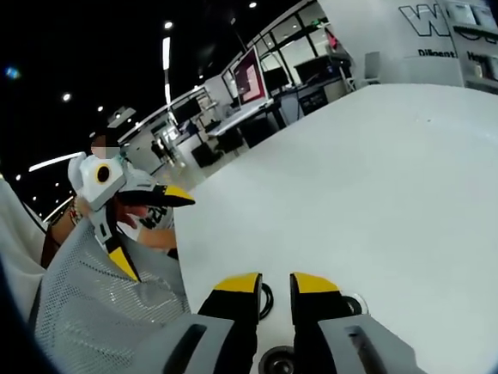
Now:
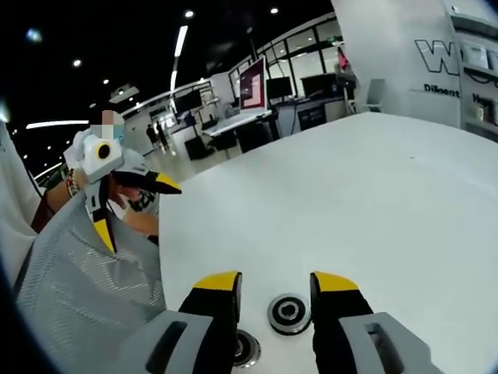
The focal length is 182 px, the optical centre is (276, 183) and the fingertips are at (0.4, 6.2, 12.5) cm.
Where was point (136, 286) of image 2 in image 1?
[164, 304]
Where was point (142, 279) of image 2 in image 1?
[169, 296]
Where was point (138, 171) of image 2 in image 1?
[144, 187]
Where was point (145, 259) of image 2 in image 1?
[168, 276]
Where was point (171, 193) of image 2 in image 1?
[184, 204]
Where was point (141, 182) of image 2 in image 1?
[149, 199]
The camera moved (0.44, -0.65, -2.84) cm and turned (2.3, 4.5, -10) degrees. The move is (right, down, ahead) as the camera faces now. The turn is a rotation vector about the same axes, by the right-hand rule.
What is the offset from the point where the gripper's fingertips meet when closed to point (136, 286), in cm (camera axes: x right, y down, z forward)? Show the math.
In image 1: (164, 304)
Lens distortion: too large to triangulate
Estimated depth ≈ 17.6 cm
Right of the camera ≈ -20.6 cm
Down from the camera ≈ 15.2 cm
From the fingertips = (right, down, depth) - fingertips = (-20.6, 15.2, 17.6) - (0.4, 6.2, 12.5) = (-21.0, 9.0, 5.1) cm
Between the fingers? no
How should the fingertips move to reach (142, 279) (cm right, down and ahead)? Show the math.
In image 1: (169, 296)
Lens distortion: too large to triangulate
Estimated depth ≈ 19.7 cm
Right of the camera ≈ -20.9 cm
Down from the camera ≈ 15.0 cm
From the fingertips = (right, down, depth) - fingertips = (-20.9, 15.0, 19.7) - (0.4, 6.2, 12.5) = (-21.3, 8.8, 7.2) cm
Between the fingers? no
